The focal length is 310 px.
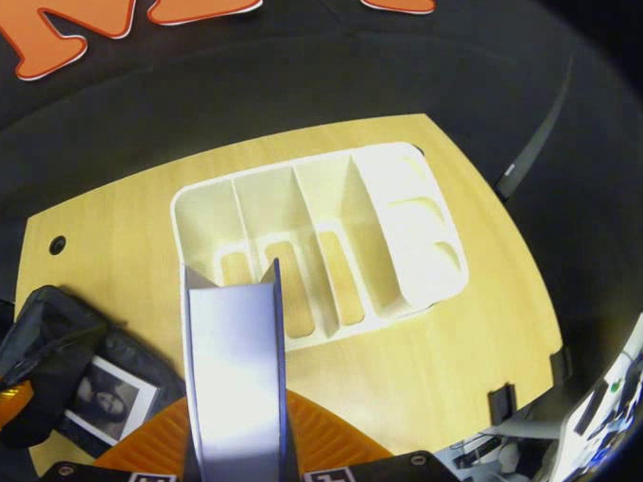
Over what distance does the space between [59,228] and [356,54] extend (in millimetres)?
778

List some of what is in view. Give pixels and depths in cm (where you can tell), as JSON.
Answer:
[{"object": "table", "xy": [428, 366], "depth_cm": 43.7}, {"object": "thin book", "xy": [234, 393], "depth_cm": 8.8}, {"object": "empty bookshelf", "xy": [319, 232]}]

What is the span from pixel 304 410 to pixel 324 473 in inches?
2.01

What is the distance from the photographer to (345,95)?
56.1cm

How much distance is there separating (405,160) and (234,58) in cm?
30.7

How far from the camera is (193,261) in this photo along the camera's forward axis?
1.231ft

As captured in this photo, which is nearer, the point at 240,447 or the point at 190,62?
the point at 240,447

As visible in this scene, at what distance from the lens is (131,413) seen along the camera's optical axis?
0.330 metres

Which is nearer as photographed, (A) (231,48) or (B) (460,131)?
(A) (231,48)

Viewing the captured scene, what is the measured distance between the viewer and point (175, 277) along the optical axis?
19.03 inches

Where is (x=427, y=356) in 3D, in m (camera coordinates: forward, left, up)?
(0.445, -0.188, -0.202)

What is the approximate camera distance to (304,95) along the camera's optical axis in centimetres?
53.0

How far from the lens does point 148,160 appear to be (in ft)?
1.843

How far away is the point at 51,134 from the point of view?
34.3cm

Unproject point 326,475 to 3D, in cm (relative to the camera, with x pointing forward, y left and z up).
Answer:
(6.1, -0.8, -7.3)

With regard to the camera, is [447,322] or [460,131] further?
[460,131]

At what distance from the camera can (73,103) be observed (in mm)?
313

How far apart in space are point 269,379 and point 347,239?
0.449 meters
